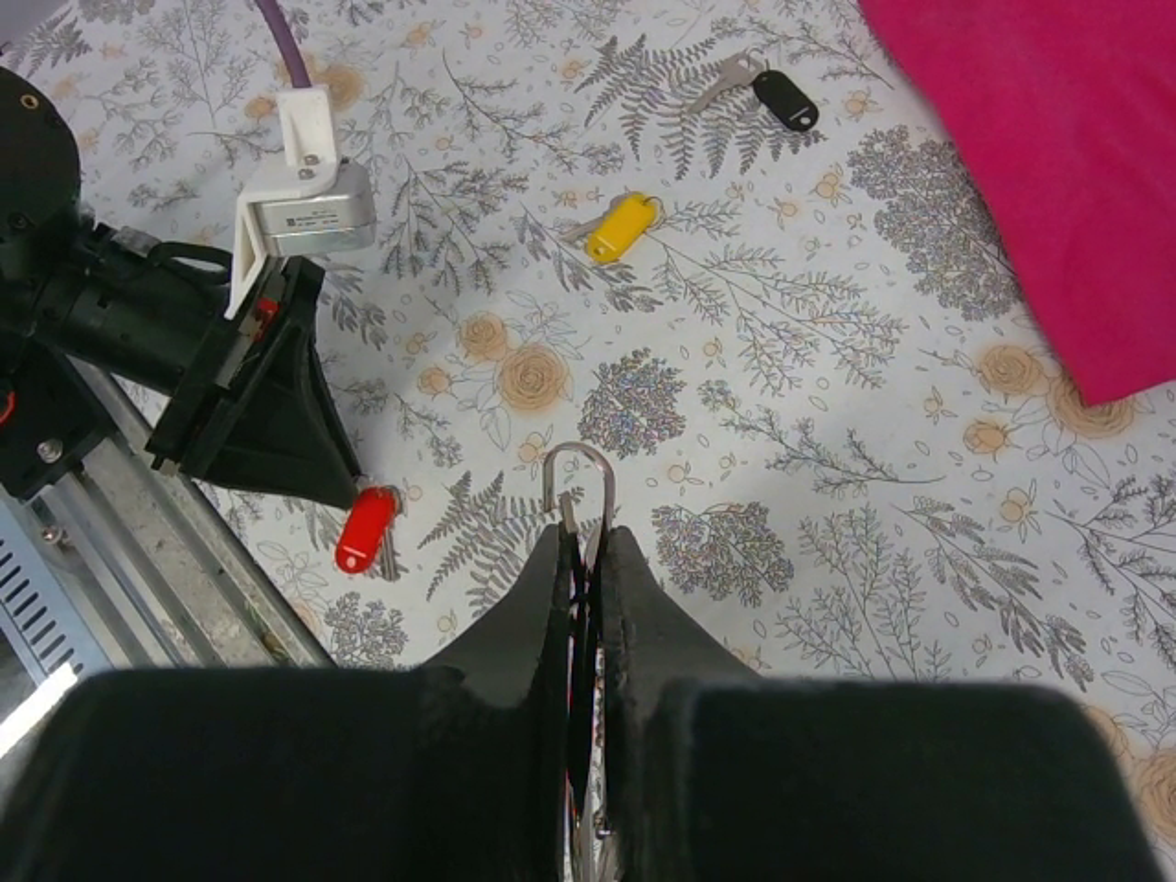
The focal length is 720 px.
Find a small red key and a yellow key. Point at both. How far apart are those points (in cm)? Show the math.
Small red key: pixel (373, 513), depth ~ 38.7 cm
Yellow key: pixel (634, 215), depth ~ 41.7 cm
Offset across the image ~ 22.1 cm
Depth offset = 41.7 - 38.7 = 3.0 cm
Total distance = sqrt(offset across the image**2 + depth offset**2) = sqrt(22.1**2 + 3.0**2) = 22.3 cm
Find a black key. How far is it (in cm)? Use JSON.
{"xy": [778, 92], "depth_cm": 42.8}
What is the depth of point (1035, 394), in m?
0.361
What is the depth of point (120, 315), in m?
0.284
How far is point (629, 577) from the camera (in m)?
0.111
